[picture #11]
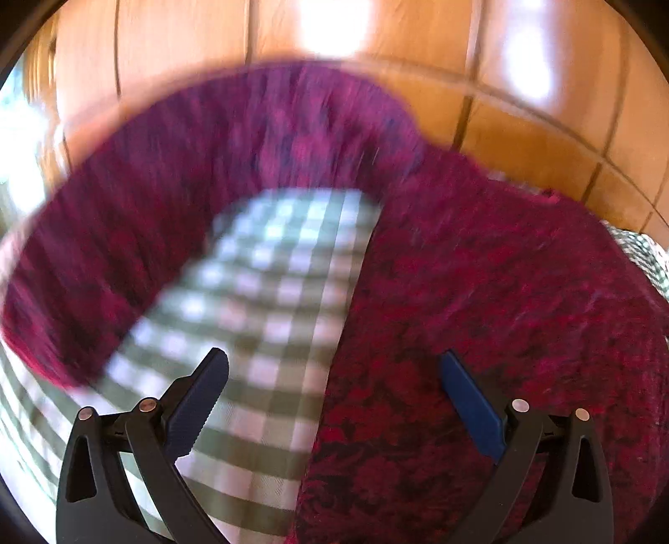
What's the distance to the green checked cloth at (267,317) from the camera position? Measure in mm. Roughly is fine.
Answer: About 150mm.
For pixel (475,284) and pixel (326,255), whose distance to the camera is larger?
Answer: Pixel (326,255).
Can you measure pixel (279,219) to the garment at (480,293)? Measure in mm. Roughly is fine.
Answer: About 166mm.
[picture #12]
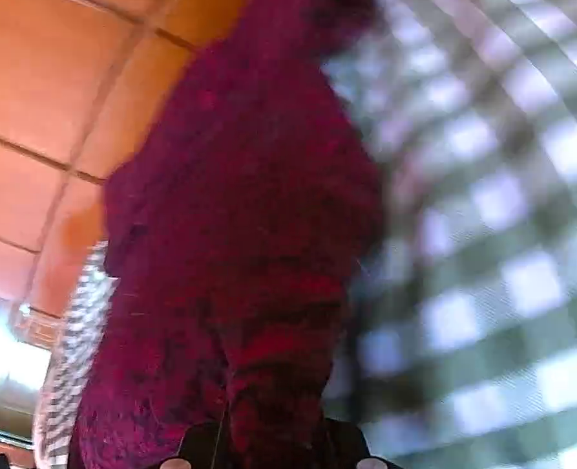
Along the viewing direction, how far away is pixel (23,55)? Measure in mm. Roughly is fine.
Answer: About 531mm.
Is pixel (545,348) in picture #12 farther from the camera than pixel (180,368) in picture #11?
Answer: No.
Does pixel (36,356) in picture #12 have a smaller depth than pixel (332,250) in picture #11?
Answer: No.
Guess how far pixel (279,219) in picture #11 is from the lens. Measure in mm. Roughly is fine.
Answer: About 214mm.
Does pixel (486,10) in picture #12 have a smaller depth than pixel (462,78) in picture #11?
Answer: Yes.
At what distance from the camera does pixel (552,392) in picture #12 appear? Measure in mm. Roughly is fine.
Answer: About 80mm.
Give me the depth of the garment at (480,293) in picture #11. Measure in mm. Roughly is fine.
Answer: About 136mm.
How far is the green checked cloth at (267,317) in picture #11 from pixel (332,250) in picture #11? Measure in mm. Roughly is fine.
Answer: About 74mm.
